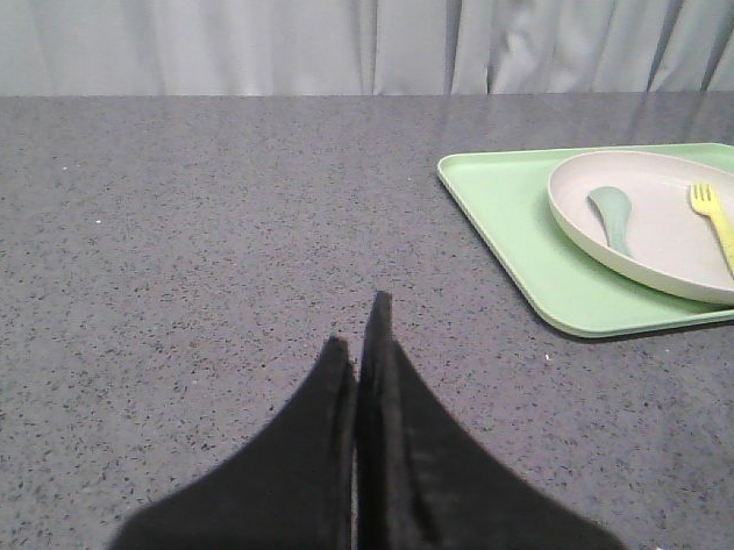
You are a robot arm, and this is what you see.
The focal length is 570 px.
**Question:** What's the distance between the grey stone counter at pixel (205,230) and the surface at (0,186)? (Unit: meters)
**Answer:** 0.193 meters or so.

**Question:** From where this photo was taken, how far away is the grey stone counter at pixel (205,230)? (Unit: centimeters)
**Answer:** 46.7 centimeters, roughly.

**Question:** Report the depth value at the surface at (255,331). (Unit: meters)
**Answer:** Depth: 0.377 meters.

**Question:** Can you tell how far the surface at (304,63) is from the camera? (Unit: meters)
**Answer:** Looks like 0.708 meters.

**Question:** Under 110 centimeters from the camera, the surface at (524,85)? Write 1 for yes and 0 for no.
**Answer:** 1

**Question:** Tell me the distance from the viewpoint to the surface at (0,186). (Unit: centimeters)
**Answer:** About 49.8 centimeters from the camera.

